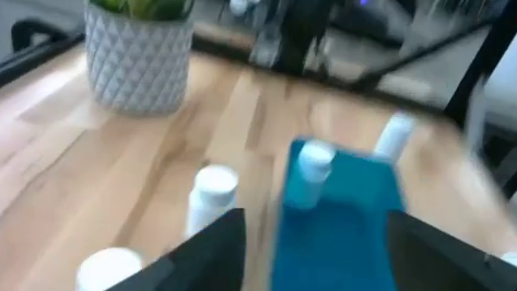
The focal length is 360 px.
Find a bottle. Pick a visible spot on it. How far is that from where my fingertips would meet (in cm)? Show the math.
Where the fingertips would meet: pixel (317, 225), depth ~ 11.0 cm
Bottle: pixel (395, 137), depth ~ 50.0 cm
Forward = object depth - fingertip depth = 50.0 - 11.0 = 39.0 cm
Right of the fingertips ~ 14.5 cm
Down from the fingertips ~ -5.6 cm
Total distance = sqrt(forward**2 + right**2 + down**2) = sqrt(39.0**2 + 14.5**2 + (-5.6)**2) = 42.0 cm
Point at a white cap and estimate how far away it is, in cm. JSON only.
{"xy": [113, 264], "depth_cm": 22.8}
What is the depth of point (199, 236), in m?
0.085
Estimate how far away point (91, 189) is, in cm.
37.4
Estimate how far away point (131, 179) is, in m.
0.401
